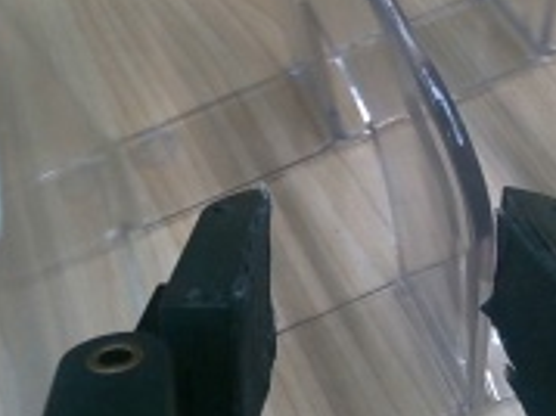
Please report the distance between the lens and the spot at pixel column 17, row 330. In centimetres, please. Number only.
23.2
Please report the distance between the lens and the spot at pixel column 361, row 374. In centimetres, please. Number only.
19.6
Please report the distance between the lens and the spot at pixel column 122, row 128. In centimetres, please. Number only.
26.5
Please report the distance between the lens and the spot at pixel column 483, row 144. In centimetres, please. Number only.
22.5
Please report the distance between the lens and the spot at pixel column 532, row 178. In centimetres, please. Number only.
21.5
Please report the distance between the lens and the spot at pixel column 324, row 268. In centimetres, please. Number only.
21.6
